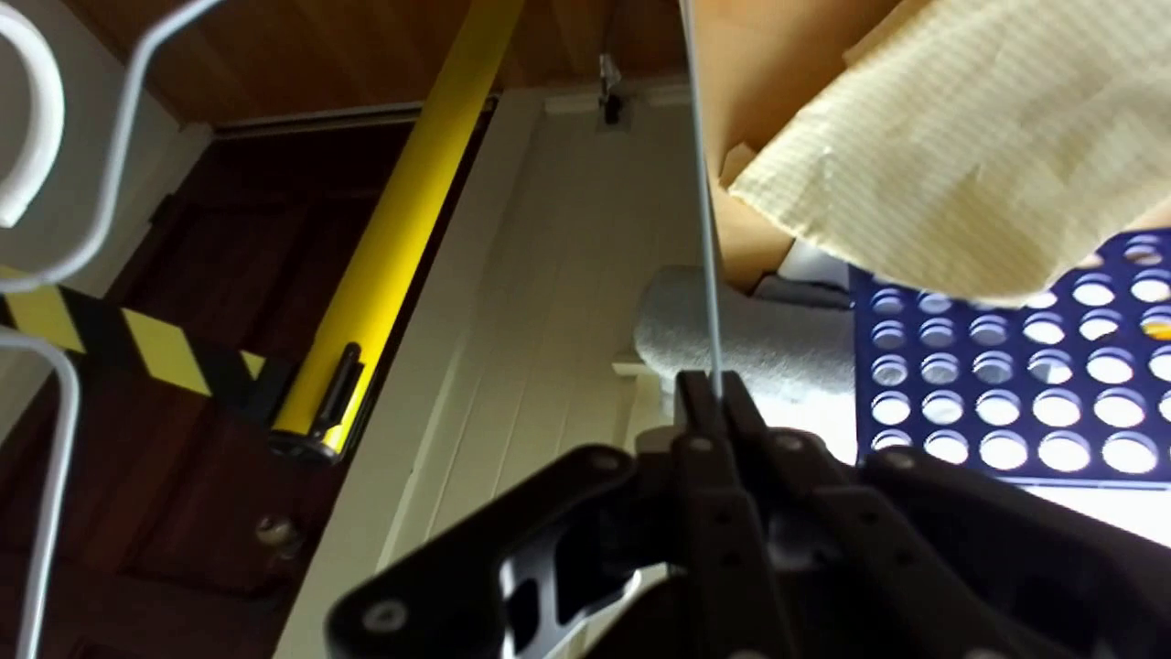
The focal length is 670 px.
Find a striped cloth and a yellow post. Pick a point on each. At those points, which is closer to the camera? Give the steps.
Striped cloth: at (973, 156), depth ≈ 51.9 cm
Yellow post: at (384, 264), depth ≈ 70.1 cm
Depths: 51.9 < 70.1
Closer to the camera: striped cloth
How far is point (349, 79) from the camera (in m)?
1.705
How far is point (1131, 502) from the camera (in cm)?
50.3
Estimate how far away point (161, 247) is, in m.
1.675
